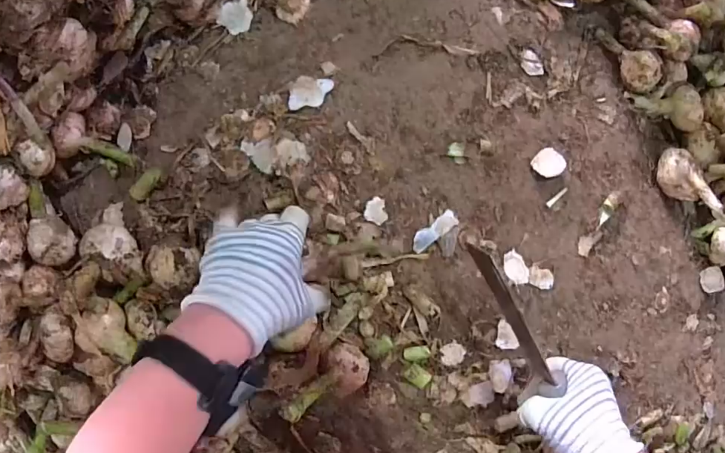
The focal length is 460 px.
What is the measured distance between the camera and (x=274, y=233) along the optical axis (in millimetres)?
351

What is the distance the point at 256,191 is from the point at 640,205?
0.42m

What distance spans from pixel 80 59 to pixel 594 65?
0.54 meters

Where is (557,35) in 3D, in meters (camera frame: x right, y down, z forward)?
(0.212, -0.221, 0.449)

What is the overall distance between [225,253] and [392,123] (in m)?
0.21

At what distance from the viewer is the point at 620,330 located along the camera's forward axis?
1.482ft

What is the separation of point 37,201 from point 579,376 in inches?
20.64

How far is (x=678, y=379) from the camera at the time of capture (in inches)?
17.63

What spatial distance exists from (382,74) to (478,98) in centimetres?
10.1

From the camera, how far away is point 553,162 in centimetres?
43.5

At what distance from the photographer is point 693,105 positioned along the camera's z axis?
0.41 metres

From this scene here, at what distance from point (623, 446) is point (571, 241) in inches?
9.03

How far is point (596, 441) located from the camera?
0.28 meters

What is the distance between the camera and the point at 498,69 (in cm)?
45.3

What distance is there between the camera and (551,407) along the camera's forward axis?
30.7 cm

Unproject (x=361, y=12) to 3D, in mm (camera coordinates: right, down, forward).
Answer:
(-1, -230, 453)

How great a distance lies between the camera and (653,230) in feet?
1.49

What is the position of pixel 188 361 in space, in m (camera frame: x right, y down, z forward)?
(-0.112, 0.083, 0.269)
